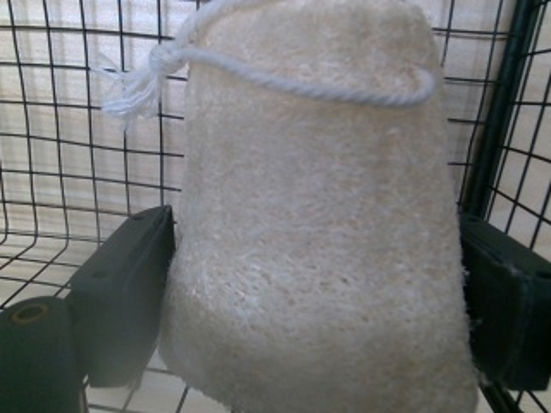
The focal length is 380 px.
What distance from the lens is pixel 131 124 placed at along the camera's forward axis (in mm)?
132

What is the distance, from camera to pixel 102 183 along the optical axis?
0.462 ft

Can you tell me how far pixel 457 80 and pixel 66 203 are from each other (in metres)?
0.15

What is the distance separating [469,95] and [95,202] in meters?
0.14

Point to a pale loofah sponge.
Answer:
(315, 215)

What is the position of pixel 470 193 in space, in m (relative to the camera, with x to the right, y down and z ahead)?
(0.066, -0.004, 0.127)

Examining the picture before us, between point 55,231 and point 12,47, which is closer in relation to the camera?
point 12,47

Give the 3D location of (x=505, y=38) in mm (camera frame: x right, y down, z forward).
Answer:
(69, -50, 113)

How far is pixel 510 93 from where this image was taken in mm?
116

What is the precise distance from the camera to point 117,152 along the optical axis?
0.14 m

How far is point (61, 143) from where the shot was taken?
0.14 meters

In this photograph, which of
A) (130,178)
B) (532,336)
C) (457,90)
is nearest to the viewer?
(532,336)

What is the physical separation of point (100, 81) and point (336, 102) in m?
0.10

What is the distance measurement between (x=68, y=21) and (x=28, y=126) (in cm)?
4.2

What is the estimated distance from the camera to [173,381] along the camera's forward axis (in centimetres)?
16.5

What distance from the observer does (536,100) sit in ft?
0.38

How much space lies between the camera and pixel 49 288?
6.20 inches

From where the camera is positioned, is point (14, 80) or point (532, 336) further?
point (14, 80)
